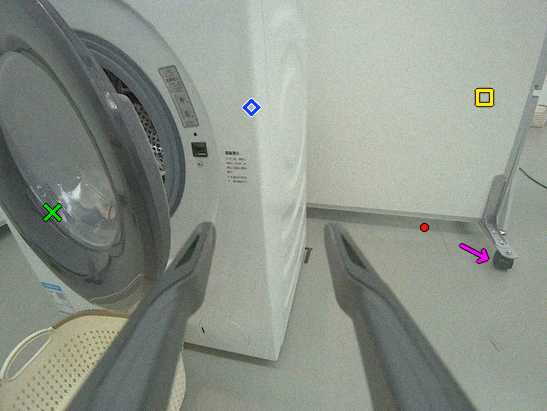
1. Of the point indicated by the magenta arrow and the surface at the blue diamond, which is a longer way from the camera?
the point indicated by the magenta arrow
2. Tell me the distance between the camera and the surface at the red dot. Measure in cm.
approximately 108.4 centimeters
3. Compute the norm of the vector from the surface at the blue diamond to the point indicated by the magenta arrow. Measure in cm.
approximately 93.8 centimeters
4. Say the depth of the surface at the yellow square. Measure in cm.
approximately 78.7 centimeters
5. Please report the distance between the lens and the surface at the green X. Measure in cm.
approximately 49.8 centimeters
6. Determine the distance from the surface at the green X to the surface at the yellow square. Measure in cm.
approximately 105.7 centimeters
